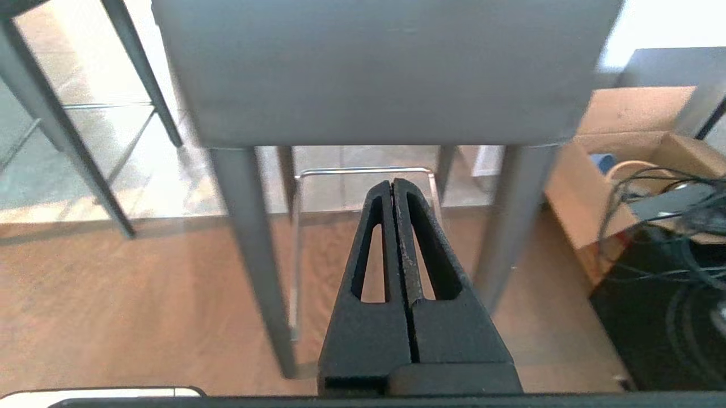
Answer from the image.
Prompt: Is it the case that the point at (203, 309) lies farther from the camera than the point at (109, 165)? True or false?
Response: false

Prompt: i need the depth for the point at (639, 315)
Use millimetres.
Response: 665 mm

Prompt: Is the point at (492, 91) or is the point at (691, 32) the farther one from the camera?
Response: the point at (691, 32)

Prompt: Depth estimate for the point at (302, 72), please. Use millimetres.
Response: 294 mm

